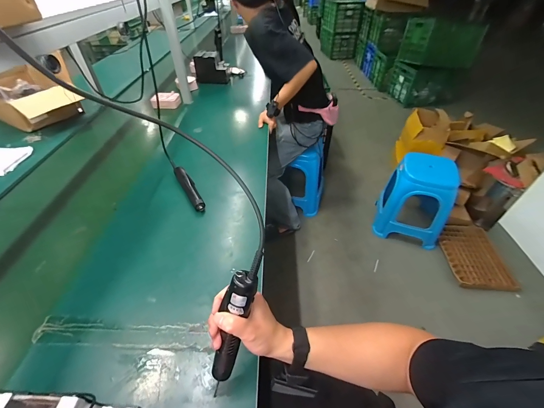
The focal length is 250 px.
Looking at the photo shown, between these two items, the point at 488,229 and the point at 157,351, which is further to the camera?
the point at 488,229

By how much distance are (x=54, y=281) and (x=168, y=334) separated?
0.36 m

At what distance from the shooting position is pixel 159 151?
33.41 inches

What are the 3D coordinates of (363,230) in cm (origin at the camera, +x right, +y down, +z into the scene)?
(56.8, 16.8, 158.5)

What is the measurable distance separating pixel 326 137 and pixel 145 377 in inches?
69.47

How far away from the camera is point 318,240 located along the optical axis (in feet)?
5.30

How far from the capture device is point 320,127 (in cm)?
137.1

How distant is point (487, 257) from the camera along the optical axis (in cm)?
144.3

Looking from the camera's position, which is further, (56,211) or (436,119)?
(436,119)

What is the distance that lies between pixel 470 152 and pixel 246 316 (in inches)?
75.32

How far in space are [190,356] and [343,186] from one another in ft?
5.52

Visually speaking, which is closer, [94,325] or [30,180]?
[94,325]

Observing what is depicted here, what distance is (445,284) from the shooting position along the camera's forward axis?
4.685 feet

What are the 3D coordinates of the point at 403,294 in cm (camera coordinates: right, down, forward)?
(74.3, 51.3, 143.4)

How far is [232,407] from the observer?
0.43 m

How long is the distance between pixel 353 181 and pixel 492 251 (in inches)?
35.84

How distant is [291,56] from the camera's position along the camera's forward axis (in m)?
1.07

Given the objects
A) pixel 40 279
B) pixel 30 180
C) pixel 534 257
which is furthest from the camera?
pixel 534 257

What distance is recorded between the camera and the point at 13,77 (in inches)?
48.82

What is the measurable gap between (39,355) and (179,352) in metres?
0.26

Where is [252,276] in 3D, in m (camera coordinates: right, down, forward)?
(-0.027, 0.101, 0.351)

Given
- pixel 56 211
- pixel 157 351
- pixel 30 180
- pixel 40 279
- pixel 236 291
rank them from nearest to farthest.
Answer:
1. pixel 236 291
2. pixel 157 351
3. pixel 40 279
4. pixel 56 211
5. pixel 30 180

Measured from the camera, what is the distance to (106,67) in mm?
2001
